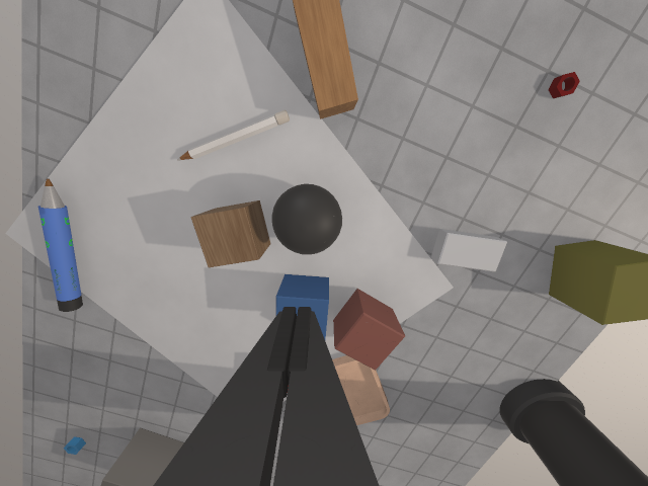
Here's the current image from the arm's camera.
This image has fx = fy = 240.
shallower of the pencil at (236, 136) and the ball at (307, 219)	The ball.
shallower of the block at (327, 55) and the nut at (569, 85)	The block.
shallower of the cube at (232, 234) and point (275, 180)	The cube at (232, 234).
